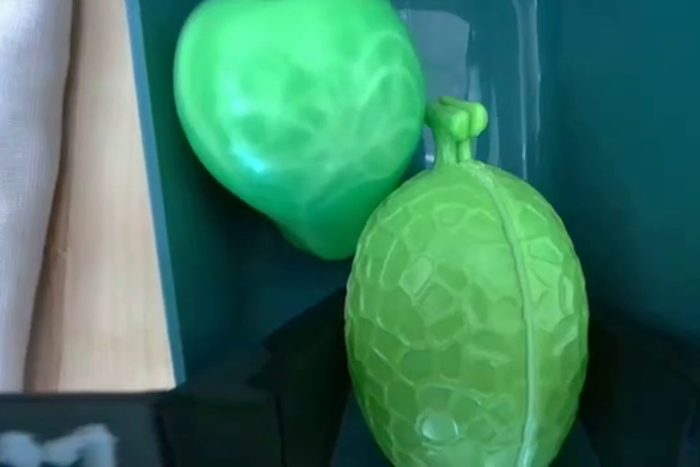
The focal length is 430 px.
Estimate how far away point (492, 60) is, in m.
0.115
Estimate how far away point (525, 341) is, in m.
0.067
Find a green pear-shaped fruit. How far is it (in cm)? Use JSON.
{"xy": [467, 315], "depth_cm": 6.8}
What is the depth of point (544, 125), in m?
0.118
